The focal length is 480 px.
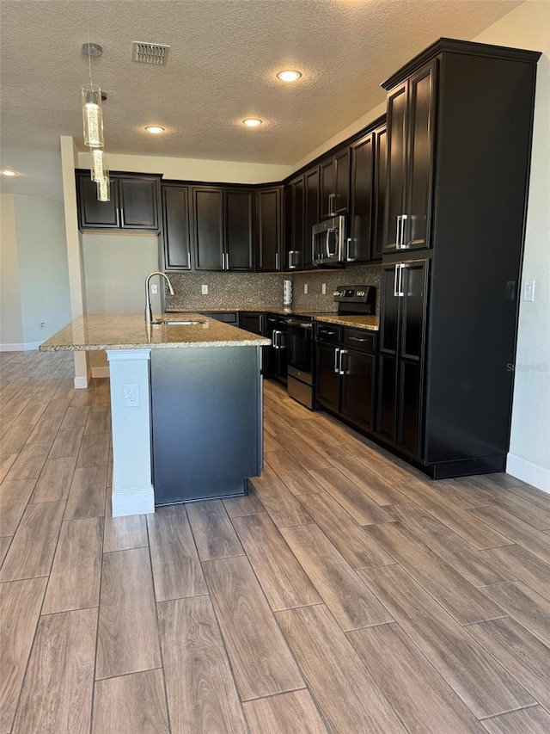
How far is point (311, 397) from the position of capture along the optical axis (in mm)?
4590

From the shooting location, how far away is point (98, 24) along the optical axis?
2910 millimetres

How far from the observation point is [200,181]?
592 cm

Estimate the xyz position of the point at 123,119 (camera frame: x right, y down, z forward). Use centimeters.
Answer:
(-142, -231, 452)

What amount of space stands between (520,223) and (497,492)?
1.56 metres

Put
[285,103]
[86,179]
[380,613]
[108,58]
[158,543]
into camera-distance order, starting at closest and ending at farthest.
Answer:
[380,613] < [158,543] < [108,58] < [285,103] < [86,179]

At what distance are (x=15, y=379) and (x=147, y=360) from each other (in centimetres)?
436

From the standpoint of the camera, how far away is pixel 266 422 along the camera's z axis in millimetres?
4203

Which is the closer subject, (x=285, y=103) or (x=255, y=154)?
(x=285, y=103)

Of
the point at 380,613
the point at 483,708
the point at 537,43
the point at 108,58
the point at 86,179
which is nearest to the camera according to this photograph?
the point at 483,708

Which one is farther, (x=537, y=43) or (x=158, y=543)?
(x=537, y=43)

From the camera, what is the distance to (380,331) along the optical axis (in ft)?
10.9

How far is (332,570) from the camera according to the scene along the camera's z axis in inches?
78.7

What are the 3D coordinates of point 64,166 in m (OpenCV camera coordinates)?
(-2.25, -2.13, 5.16)

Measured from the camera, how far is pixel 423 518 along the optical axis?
2445 millimetres

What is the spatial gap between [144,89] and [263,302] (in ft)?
10.3

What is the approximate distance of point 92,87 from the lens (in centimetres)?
258

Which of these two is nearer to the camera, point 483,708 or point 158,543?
point 483,708

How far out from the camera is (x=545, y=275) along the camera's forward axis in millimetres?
2721

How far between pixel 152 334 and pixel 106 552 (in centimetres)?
115

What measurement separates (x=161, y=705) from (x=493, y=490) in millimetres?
2148

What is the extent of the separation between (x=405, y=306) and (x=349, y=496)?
1.20 m

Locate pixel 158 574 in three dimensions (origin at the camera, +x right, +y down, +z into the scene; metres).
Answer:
(-0.47, 0.84, 1.97)
